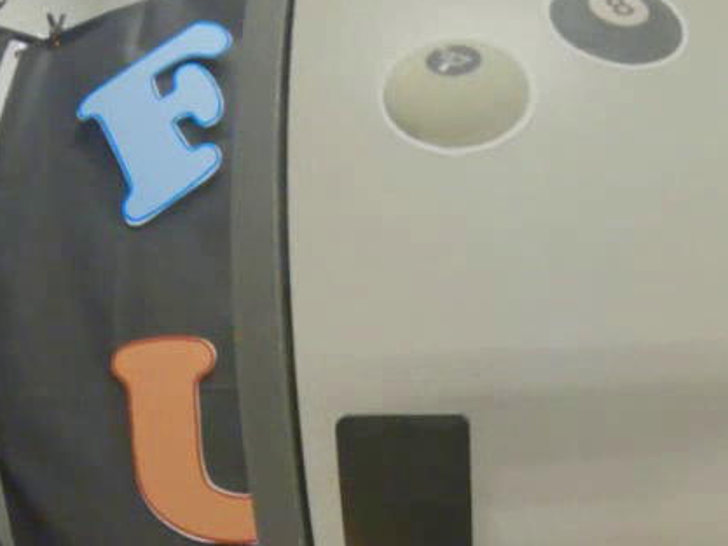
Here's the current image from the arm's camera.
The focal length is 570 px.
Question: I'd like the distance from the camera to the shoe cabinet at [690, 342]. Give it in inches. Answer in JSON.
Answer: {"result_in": 5.4}

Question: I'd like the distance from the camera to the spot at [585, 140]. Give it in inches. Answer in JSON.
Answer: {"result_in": 6.1}

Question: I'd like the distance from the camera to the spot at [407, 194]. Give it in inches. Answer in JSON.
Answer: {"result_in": 6.4}

